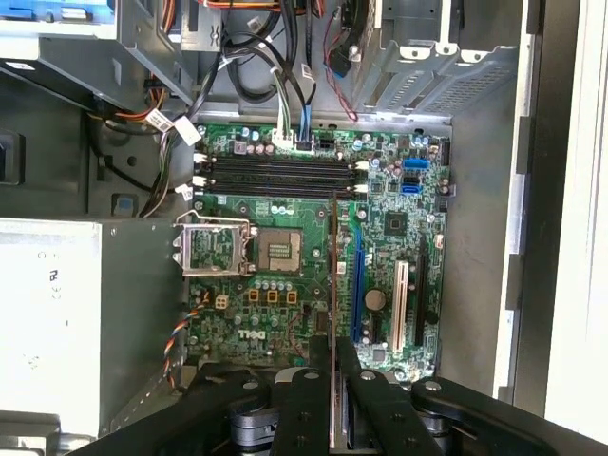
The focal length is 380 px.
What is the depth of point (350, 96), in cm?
35.5
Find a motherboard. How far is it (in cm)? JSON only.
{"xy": [372, 190], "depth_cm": 35.6}
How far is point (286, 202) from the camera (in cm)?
35.9
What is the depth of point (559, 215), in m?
0.203
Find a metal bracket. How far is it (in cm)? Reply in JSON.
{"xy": [241, 230], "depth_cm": 35.6}
